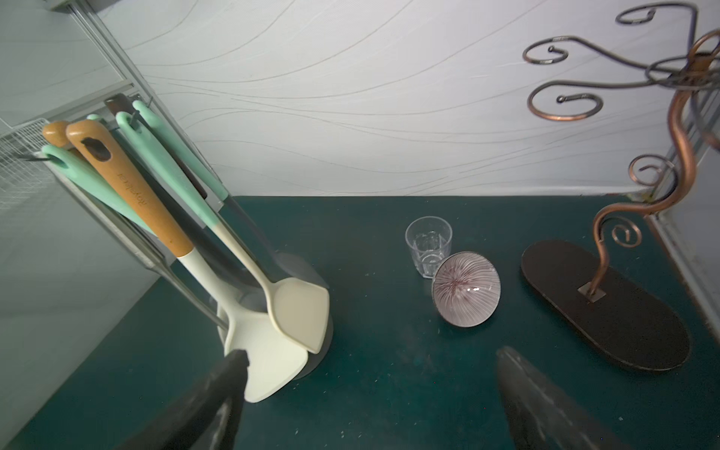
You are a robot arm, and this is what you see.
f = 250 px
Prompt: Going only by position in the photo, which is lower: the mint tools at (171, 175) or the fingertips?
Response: the fingertips

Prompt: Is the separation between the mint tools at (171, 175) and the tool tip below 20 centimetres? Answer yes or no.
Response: no

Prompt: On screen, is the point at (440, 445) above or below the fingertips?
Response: below

